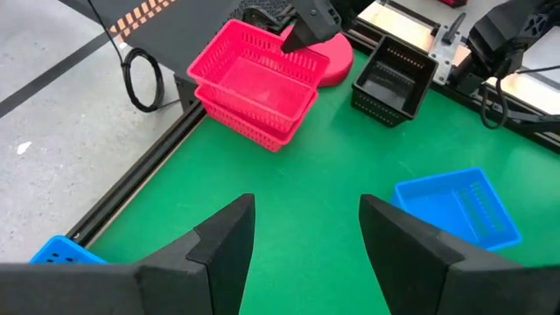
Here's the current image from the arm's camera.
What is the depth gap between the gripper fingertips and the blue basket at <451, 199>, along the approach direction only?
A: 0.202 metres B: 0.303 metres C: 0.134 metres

B

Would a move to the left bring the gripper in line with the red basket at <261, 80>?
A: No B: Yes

B

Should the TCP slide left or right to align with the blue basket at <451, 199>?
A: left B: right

B

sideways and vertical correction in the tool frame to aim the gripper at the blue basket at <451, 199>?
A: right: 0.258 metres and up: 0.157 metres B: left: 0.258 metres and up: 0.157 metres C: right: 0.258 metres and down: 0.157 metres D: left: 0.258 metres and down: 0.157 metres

C

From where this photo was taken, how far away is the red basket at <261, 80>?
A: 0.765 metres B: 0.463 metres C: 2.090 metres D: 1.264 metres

B

